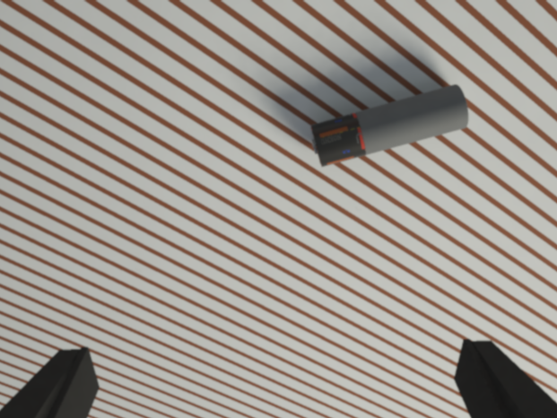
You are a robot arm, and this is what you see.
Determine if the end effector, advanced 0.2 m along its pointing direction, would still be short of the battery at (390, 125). nope
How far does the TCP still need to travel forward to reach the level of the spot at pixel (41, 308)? ~0.126 m
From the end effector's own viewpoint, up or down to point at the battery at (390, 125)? up
